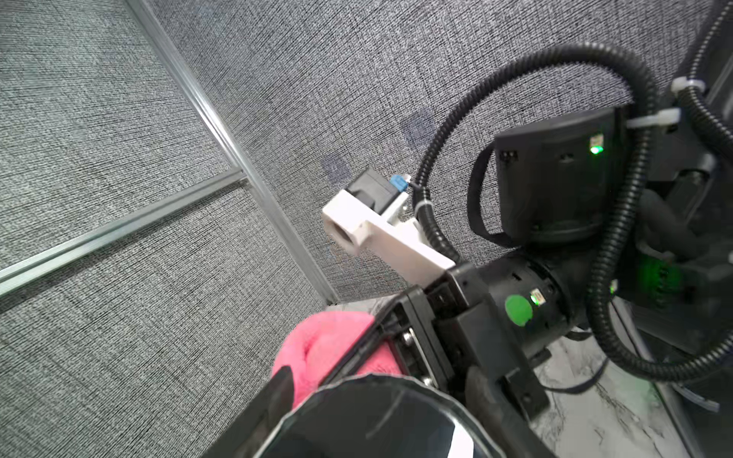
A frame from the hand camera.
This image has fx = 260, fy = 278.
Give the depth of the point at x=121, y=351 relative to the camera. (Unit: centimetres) 47.0 centimetres
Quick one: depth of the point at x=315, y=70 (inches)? 21.9 inches
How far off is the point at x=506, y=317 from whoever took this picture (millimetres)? 146 millimetres
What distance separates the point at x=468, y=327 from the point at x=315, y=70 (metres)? 0.598 metres
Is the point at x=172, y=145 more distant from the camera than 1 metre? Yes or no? No
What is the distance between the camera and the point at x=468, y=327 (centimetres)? 12.2 centimetres
